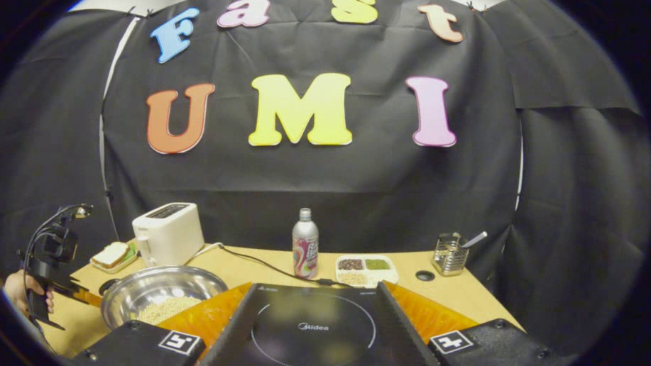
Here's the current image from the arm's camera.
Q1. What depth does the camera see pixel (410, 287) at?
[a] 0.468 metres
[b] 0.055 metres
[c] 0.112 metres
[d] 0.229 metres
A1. [a]

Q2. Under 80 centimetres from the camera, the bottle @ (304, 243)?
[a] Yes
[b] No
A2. [a]

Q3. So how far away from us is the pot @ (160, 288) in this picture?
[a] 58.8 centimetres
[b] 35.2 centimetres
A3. [b]

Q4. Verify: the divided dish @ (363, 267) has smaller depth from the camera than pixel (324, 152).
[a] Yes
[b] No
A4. [a]

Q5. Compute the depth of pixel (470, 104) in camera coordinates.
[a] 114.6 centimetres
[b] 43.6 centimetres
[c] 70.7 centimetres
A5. [c]

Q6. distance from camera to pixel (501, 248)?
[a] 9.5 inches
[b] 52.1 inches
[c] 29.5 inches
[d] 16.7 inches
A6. [c]

